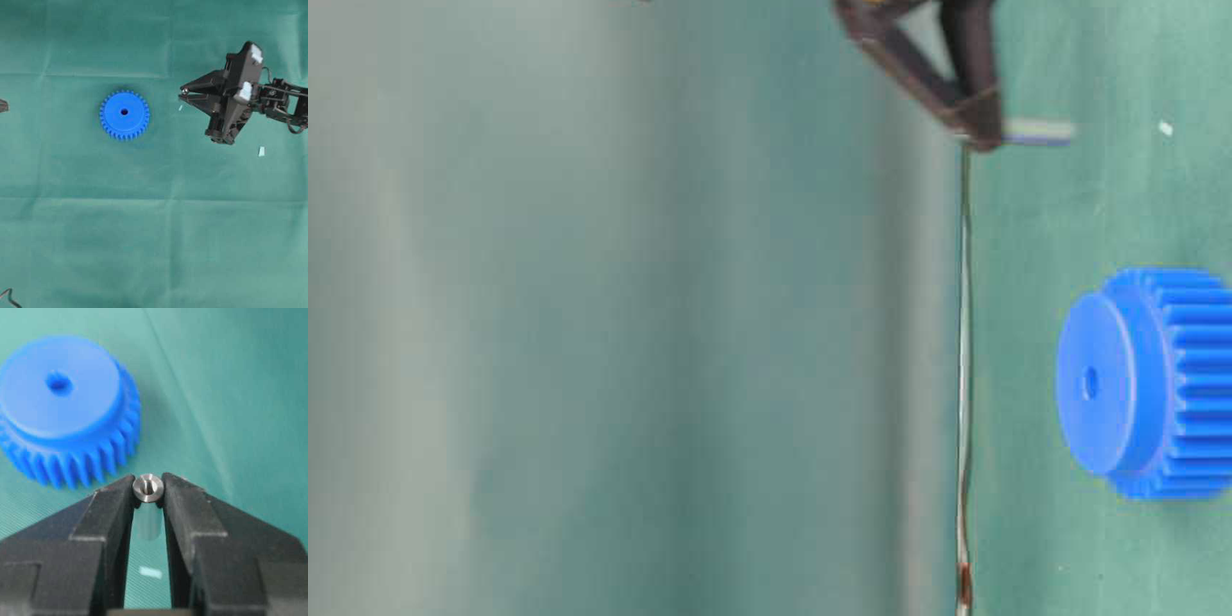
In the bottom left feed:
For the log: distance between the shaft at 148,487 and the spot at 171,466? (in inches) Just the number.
3.5
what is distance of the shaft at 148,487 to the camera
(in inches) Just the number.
6.1
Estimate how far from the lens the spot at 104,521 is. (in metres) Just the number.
0.100
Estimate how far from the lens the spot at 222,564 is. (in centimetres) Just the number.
7.9
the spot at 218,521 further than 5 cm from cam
Yep.
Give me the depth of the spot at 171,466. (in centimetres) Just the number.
24.2
